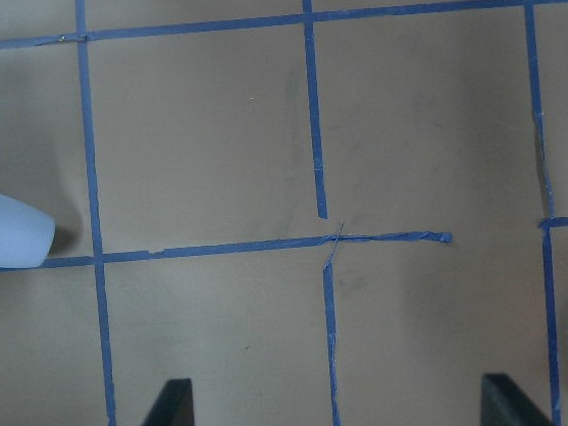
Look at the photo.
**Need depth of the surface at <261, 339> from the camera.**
50.9 centimeters

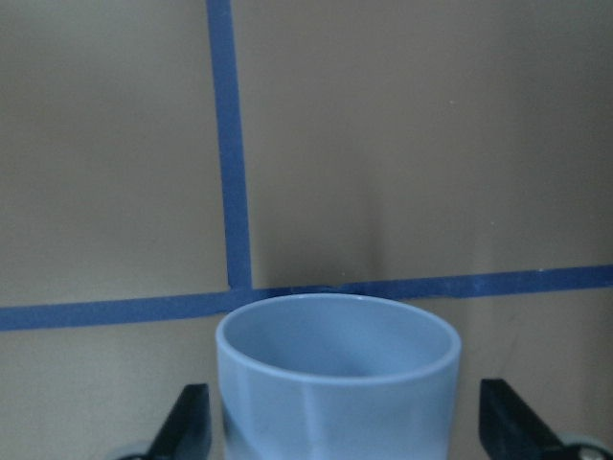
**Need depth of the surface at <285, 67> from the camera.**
18.4 centimeters

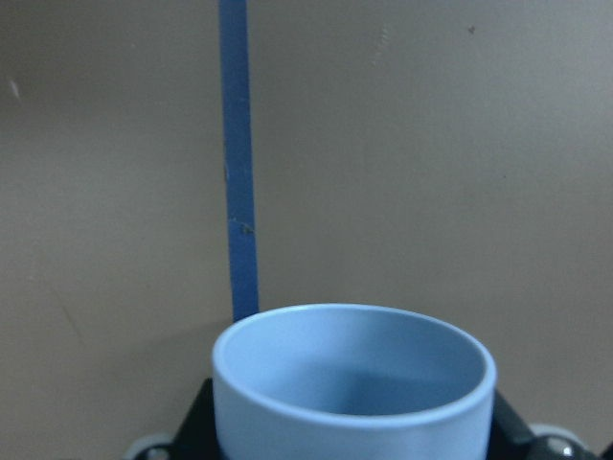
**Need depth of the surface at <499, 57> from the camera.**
17.8 centimeters

